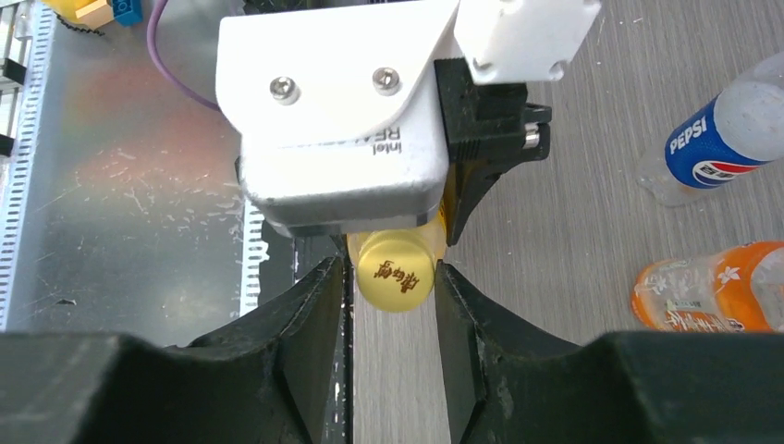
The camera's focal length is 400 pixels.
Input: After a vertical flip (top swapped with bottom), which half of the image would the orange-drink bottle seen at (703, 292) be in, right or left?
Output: right
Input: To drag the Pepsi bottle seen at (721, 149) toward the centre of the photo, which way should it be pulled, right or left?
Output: left
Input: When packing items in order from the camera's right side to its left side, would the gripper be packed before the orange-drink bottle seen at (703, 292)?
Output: no
